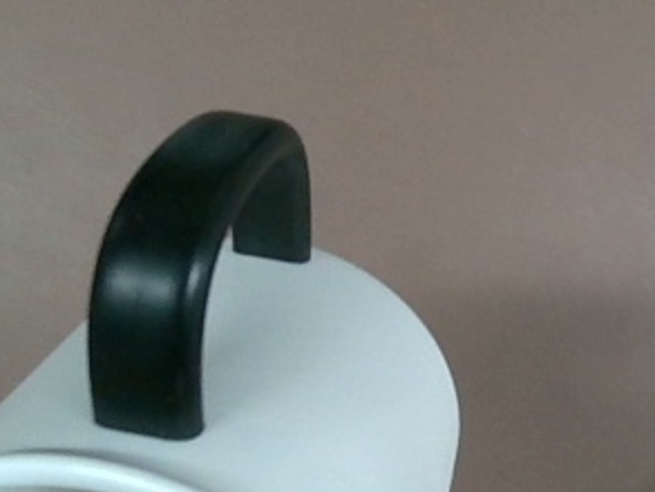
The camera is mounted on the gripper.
1. The spot at [378, 385] is less than 80 millimeters from camera, true?
No
2. From the camera, how far is the spot at [539, 32]?
471 millimeters
3. Okay, the spot at [21, 133] versus the spot at [289, 218]: which one's closer to the camera?
The spot at [289, 218]
